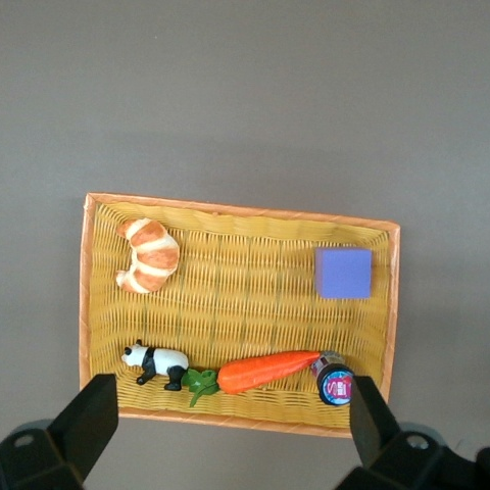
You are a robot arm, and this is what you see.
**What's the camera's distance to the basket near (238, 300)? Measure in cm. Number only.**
56

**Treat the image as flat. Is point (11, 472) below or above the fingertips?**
below

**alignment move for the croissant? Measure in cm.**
left 12, up 3

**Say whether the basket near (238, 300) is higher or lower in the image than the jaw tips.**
higher

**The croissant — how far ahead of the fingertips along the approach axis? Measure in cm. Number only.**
34

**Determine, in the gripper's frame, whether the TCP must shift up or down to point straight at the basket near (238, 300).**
down

